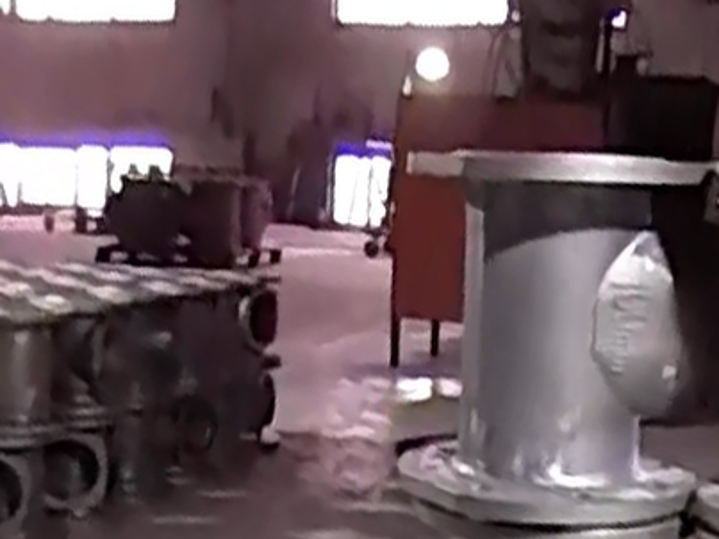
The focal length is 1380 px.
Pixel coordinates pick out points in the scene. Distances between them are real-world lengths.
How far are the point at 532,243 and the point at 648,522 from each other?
21.0 centimetres

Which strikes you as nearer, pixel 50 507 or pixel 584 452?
pixel 584 452

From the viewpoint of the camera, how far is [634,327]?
92.1cm

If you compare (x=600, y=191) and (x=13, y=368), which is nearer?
(x=600, y=191)

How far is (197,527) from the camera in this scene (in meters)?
2.649

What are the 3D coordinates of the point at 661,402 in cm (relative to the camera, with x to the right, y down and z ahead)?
(21.8, 9.6, 98.4)

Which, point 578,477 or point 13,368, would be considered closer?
point 578,477

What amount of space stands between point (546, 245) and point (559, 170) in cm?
5.7

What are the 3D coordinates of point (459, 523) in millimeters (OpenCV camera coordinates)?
(70, 179, 962)

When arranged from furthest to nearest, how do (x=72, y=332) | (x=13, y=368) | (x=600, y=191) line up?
1. (x=72, y=332)
2. (x=13, y=368)
3. (x=600, y=191)

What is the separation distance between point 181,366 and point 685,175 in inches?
85.72

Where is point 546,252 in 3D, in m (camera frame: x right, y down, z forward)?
(0.123, -0.011, 0.898)

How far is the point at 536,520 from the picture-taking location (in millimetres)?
902

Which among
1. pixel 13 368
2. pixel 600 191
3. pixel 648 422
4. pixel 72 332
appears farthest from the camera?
pixel 72 332

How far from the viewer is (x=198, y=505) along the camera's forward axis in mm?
2757

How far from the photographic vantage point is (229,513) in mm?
2793

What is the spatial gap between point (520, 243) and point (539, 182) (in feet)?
0.168

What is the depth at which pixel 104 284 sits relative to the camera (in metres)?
2.666

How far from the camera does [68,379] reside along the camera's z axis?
2.531 metres

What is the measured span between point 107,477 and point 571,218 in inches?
75.75

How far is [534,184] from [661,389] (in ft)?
0.658

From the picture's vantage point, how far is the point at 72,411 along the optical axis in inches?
100.59

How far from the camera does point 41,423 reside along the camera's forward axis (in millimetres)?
2523
